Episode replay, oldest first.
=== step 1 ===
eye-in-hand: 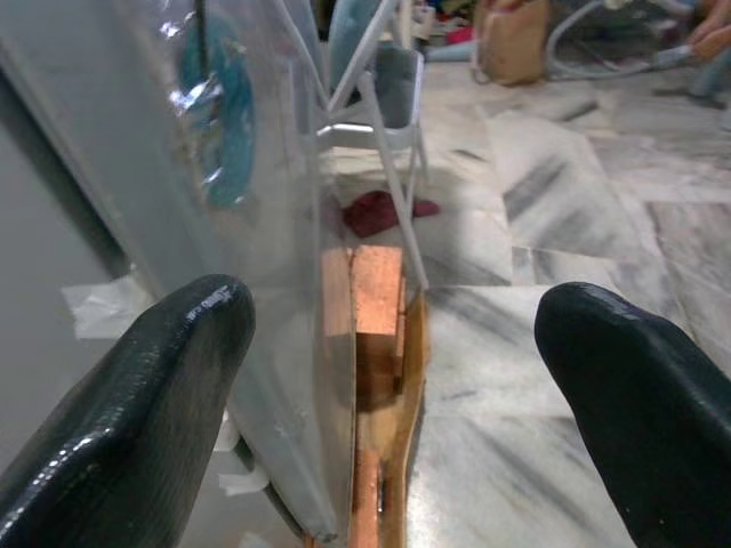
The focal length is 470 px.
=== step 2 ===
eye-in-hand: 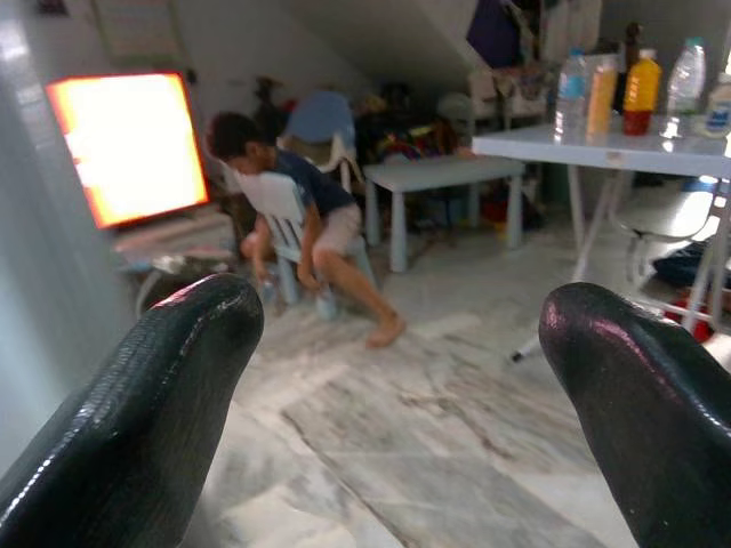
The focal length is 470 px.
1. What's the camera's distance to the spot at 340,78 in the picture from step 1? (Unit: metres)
Roughly 0.793 m.
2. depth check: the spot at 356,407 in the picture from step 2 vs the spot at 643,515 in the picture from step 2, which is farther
I think the spot at 356,407 in the picture from step 2.
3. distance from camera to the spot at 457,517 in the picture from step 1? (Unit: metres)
It's 0.751 m away.
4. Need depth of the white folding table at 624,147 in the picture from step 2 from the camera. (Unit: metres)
Somewhere near 0.948 m.
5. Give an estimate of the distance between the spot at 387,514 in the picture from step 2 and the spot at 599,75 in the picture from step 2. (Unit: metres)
About 1.105 m apart.
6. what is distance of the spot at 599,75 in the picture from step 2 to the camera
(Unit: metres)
1.029 m from the camera.
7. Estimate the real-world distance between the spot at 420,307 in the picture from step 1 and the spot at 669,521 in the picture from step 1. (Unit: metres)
About 0.930 m, straight-line.
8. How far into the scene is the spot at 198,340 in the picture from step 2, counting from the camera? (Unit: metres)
Looks like 0.073 m.
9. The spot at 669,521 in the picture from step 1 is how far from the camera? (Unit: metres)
It's about 0.068 m away.
